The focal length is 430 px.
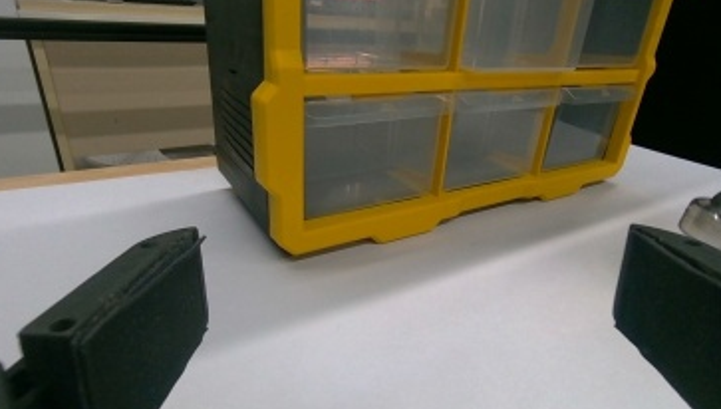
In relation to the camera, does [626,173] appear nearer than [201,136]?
Yes

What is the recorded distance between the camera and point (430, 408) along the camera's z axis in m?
0.186

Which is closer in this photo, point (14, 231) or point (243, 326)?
point (243, 326)

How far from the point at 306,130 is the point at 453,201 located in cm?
13.9

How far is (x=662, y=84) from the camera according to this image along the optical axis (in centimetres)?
97.9

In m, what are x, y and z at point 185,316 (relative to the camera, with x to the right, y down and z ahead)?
(-0.034, 0.022, 0.083)

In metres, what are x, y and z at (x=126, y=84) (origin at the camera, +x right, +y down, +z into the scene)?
(-0.674, -0.345, 1.248)

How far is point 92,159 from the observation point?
1.275 m

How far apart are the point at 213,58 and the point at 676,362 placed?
33.0 cm

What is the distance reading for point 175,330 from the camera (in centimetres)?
8.0

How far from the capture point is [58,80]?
3.787 feet

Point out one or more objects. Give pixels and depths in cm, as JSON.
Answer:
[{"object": "organizer", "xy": [459, 106], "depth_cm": 30.4}]

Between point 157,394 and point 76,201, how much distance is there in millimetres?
344

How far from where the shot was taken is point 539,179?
39.5 centimetres

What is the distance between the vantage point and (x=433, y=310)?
0.248 metres

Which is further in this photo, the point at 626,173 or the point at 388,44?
the point at 626,173

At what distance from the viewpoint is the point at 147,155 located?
1.355m

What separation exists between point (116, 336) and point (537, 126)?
1.250 ft
